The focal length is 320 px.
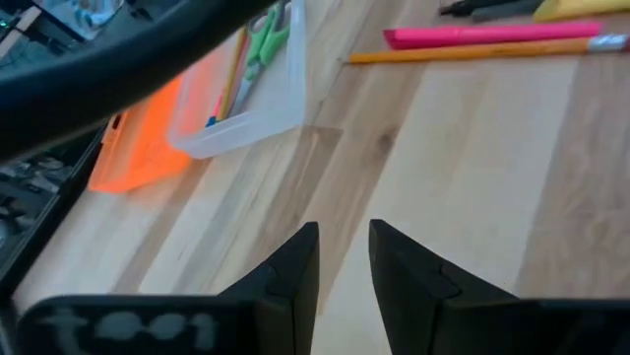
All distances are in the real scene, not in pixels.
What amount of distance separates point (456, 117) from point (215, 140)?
188 millimetres

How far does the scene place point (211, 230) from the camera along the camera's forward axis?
0.265 metres

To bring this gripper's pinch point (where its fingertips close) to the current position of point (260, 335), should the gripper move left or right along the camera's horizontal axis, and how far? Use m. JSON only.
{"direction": "left", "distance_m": 0.017}

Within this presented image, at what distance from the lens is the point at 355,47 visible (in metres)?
0.280

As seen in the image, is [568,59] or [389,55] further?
[389,55]

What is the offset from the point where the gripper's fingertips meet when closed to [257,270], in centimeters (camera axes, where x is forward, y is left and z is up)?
(-3.9, 2.3, -0.1)

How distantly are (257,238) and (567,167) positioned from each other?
193mm

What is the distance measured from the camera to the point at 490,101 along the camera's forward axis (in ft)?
0.636

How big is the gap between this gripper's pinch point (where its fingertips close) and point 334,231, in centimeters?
9.9

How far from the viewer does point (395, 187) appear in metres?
0.199

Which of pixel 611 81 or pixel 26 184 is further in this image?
pixel 26 184

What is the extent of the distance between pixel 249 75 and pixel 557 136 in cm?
26.6

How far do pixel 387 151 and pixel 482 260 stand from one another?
9.0 centimetres

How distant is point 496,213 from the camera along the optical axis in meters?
0.164

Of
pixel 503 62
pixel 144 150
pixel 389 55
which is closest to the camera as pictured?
pixel 503 62

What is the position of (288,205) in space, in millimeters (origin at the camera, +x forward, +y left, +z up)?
(236, 21, -18)

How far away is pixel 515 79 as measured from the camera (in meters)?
0.192

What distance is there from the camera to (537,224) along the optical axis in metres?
0.152

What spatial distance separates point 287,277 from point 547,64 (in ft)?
0.674

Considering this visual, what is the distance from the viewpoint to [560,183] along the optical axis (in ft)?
0.510

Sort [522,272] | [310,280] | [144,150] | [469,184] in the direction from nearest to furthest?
[310,280], [522,272], [469,184], [144,150]

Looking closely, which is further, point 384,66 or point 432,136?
point 384,66

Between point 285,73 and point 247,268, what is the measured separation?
0.188 m

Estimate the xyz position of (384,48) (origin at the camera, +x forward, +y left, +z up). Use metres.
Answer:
(0.262, -0.055, 0.109)

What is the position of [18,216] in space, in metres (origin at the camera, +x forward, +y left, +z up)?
(2.677, 2.536, -0.301)

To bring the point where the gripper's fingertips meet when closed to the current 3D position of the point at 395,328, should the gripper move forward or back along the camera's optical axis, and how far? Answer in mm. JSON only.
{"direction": "back", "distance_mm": 29}

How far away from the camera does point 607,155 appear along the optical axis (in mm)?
151
